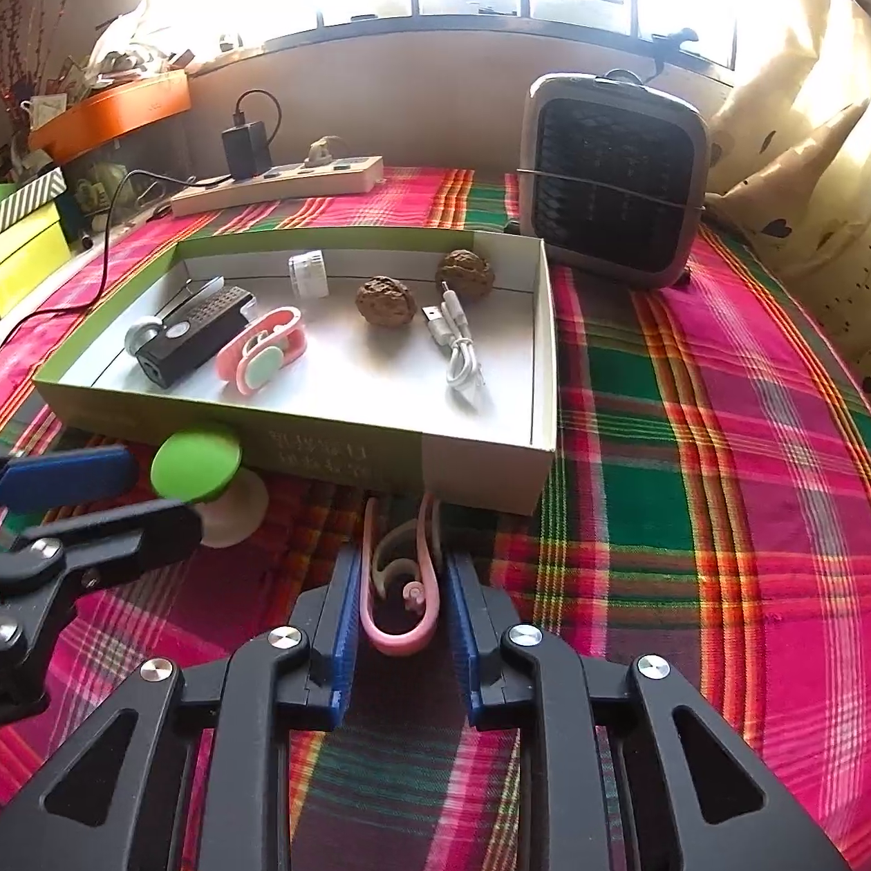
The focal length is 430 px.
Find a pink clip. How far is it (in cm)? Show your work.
Location: (281, 329)
Endpoints: (225, 380), (302, 318)
Size in pixels = sqrt((302 - 225)^2 + (380 - 318)^2) = 99 px
Real size: about 4.5 cm
Distance = focal length * real size / size in pixels = 430 * 4.5 / 99 = 19.5 cm
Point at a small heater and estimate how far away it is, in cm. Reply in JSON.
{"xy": [614, 157], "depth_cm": 17.4}
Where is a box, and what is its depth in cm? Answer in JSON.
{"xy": [395, 444], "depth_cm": 12.0}
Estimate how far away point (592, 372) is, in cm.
18.0
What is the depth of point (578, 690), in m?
0.061
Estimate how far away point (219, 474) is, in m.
0.118
